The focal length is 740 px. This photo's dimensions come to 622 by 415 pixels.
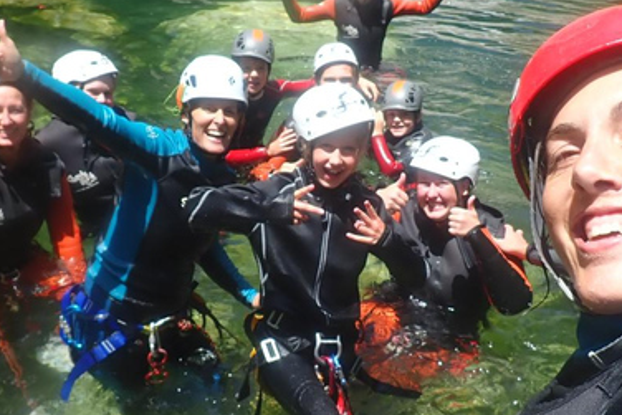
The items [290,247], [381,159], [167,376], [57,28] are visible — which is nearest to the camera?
[290,247]

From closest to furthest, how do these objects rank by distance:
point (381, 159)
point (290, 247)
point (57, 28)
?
point (290, 247)
point (381, 159)
point (57, 28)

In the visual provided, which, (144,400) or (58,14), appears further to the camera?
(58,14)

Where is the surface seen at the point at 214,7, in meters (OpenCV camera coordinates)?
(-1.75, -3.62, 13.19)

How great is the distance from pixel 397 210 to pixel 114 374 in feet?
6.81

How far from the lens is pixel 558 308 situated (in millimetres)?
6088

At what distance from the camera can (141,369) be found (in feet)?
14.9

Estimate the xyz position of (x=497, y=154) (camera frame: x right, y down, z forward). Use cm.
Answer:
(213, -62, 854)

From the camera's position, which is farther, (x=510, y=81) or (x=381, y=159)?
(x=510, y=81)

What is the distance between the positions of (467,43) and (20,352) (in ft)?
30.4

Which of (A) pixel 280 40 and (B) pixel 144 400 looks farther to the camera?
(A) pixel 280 40

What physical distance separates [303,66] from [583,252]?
1009 cm

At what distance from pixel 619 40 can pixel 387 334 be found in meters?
3.90

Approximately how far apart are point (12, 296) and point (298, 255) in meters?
2.39

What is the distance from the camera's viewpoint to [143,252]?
13.8ft

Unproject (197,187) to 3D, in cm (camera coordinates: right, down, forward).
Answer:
(-63, -11, 410)

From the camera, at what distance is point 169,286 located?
434 cm

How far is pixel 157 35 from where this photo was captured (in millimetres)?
11713

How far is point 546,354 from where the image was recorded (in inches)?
217

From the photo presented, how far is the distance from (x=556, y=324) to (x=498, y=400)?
1.10 metres

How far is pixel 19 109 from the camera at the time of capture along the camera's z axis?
452 centimetres

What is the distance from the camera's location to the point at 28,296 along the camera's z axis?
525 centimetres

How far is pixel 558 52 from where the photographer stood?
170 centimetres
